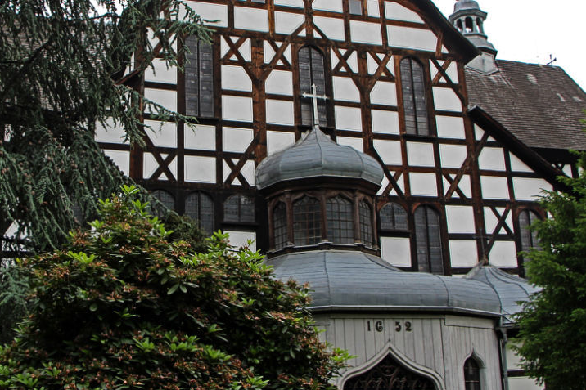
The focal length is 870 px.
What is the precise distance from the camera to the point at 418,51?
23402 millimetres

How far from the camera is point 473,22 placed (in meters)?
41.1

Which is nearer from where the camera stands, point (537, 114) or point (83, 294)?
point (83, 294)

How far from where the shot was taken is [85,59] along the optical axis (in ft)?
37.9

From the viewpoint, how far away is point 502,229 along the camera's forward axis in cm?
2266

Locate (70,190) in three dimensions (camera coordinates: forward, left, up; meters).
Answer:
(10.97, 2.85, 0.05)

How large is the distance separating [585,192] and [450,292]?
407 cm

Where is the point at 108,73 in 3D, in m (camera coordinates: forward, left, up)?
(11.90, 2.57, 1.70)

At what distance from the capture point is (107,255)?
884 centimetres

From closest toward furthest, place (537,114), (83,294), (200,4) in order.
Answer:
(83,294), (200,4), (537,114)

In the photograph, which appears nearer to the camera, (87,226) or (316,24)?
(87,226)

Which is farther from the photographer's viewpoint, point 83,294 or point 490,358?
point 490,358

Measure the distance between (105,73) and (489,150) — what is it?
13.9 meters

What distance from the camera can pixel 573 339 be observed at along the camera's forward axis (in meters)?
17.8

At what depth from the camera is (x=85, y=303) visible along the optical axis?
8465mm

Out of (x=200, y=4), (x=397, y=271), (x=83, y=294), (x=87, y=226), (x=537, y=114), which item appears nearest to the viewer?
(x=83, y=294)

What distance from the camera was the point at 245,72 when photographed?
21385mm

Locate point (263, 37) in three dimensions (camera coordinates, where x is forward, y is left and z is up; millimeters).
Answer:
(21830, 753, 3975)

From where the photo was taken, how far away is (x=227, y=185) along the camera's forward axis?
2036 cm

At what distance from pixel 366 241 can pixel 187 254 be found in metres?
10.6

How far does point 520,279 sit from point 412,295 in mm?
6232

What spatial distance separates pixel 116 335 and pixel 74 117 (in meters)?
4.50

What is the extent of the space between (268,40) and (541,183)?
8102 mm
